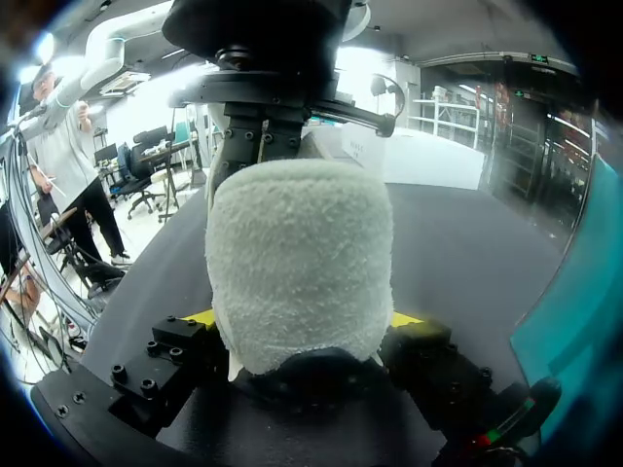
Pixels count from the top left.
[request] From the point at (321, 332), how far is the point at (443, 273)?
1. 31.2 cm 2. 16.3 cm
[reply] 2. 16.3 cm
[request] From the point at (266, 103), how far is the point at (465, 270)?
1. 22.5 cm 2. 33.4 cm
[reply] 1. 22.5 cm
[request] From the point at (271, 97), how far is the point at (245, 341)?
1. 3.8 cm 2. 11.8 cm 3. 8.1 cm 4. 5.5 cm
[reply] 2. 11.8 cm
